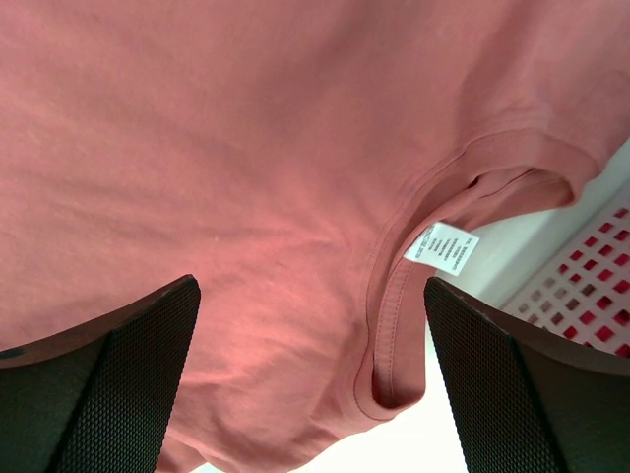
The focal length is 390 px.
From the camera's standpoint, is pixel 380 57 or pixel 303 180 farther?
pixel 303 180

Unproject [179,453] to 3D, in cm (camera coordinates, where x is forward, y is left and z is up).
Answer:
(29.6, 10.6, -16.9)

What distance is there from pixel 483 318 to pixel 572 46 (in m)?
0.170

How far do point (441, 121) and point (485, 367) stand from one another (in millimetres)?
142

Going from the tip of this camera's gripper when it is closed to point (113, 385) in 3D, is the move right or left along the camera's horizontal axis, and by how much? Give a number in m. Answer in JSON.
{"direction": "left", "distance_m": 0.044}

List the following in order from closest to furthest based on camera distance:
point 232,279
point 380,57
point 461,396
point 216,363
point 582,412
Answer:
point 582,412
point 461,396
point 380,57
point 232,279
point 216,363

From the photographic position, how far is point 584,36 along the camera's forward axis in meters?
0.189

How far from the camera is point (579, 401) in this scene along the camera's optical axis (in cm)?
6.2

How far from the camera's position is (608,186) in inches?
8.85

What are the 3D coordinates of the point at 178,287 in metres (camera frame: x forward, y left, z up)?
(0.129, 0.046, -0.017)

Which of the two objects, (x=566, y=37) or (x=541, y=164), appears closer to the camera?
(x=566, y=37)

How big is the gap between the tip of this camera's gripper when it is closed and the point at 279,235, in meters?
0.076

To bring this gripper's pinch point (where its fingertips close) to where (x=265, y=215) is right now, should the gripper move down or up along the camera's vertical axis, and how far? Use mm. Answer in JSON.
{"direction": "up", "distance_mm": 30}

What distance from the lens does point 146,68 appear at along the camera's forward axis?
0.581ft

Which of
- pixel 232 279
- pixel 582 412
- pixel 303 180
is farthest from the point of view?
pixel 232 279

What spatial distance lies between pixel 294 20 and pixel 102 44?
87 millimetres

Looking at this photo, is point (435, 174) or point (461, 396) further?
point (435, 174)

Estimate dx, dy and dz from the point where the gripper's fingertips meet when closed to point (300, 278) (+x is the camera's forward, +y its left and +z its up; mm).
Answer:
(85, 7, -8)

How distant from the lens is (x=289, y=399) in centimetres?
27.8

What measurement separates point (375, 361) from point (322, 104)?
150mm

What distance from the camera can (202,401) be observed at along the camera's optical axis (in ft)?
0.892

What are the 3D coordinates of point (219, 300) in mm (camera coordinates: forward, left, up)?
(235, 60, -39)

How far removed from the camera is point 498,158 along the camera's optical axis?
21.1cm

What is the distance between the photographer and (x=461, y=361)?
0.111 metres

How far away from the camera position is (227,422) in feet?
0.928

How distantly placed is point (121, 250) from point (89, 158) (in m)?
0.053

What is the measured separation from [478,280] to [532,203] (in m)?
0.057
